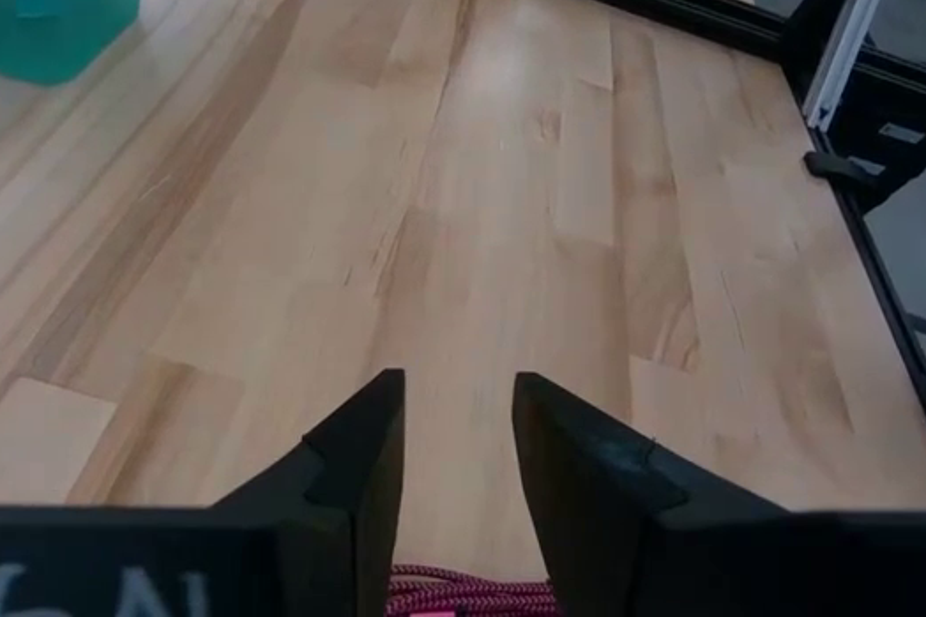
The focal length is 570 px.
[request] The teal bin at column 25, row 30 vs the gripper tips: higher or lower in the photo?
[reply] higher
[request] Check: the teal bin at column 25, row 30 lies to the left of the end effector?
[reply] yes
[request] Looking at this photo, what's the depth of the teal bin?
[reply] 302 mm
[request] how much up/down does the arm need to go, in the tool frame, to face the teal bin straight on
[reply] up: 90 mm
